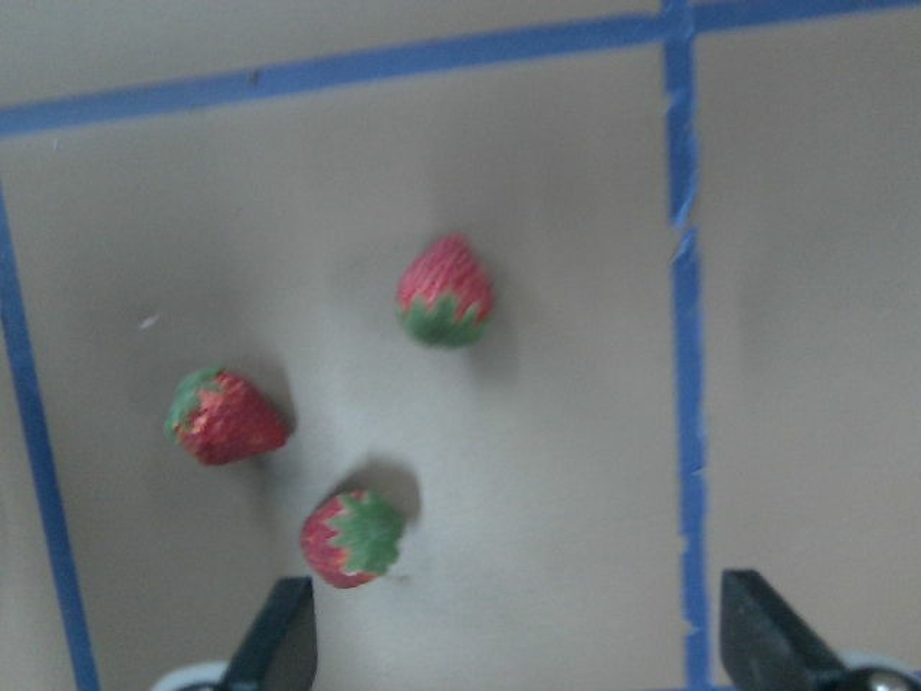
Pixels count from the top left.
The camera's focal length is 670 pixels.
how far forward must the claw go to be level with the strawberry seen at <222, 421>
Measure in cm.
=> roughly 5.8 centimetres
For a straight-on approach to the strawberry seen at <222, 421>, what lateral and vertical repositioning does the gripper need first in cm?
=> left 9.1 centimetres and up 2.8 centimetres
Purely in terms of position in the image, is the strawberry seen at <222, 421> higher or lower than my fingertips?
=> higher
